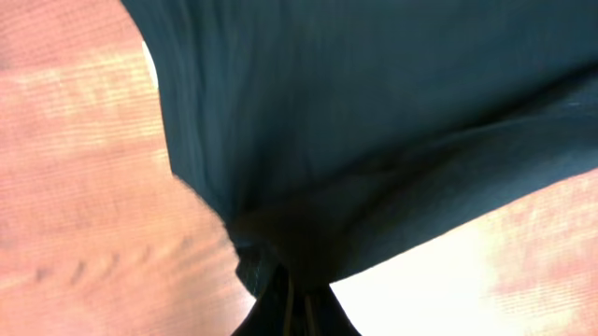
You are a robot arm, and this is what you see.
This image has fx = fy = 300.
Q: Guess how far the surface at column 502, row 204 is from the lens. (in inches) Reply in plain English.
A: Approximately 10.2 inches.
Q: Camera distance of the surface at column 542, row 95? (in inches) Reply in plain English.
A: It's roughly 9.5 inches from the lens.
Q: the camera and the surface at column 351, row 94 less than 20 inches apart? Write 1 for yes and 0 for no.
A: 1
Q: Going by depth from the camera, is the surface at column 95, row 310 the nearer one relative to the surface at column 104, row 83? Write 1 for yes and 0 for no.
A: 0
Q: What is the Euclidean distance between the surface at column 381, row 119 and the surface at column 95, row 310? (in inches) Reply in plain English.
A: Roughly 12.0 inches.
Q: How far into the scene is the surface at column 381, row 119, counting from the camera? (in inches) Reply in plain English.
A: Maybe 9.7 inches.
